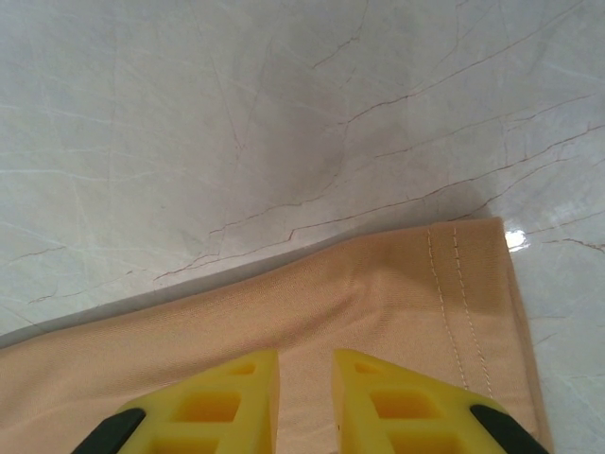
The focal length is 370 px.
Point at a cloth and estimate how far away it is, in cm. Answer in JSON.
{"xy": [425, 300], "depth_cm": 11.1}
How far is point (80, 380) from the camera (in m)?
0.149
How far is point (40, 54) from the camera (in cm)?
9.8
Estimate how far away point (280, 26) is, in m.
0.088
